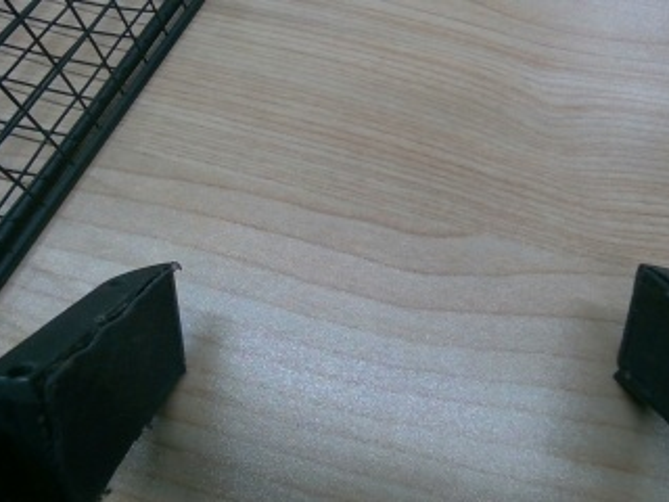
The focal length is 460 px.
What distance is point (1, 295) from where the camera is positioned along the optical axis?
10.8 centimetres

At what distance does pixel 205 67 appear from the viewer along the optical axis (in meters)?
0.138

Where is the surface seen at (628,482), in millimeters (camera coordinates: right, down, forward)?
(57, 45, 84)

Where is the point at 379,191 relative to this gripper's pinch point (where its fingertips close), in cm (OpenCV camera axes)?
(-0.4, -2.2, 0.4)

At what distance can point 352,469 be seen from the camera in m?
0.087

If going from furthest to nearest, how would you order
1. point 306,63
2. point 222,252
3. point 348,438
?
point 306,63 > point 222,252 > point 348,438

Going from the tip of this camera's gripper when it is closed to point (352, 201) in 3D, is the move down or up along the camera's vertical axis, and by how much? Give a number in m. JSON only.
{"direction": "up", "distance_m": 0.019}

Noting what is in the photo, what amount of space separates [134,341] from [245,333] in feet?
0.110

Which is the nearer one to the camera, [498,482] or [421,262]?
[498,482]

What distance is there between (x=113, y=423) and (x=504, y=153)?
0.106 m

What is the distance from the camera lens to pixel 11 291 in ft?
0.355

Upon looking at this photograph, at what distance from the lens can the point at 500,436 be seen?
3.49 inches

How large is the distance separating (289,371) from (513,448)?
48 millimetres

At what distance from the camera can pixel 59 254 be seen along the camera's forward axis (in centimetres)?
11.2

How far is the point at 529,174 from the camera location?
11.6 cm

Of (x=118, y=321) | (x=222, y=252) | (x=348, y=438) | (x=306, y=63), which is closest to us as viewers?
(x=118, y=321)

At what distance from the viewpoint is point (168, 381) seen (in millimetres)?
79

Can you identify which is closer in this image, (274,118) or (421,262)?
(421,262)

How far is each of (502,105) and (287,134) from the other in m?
0.062

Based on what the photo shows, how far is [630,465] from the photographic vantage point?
0.085 meters

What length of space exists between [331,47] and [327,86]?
0.056 feet

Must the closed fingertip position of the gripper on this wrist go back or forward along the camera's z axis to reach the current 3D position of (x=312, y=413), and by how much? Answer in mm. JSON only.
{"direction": "back", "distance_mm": 19}

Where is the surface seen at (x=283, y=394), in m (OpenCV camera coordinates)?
(-0.010, 0.030, 0.095)

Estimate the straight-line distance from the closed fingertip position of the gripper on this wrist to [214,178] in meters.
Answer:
0.054

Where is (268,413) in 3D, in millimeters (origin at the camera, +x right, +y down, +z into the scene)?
(-13, 33, 93)

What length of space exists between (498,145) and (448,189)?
21 millimetres

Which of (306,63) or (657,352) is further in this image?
(306,63)
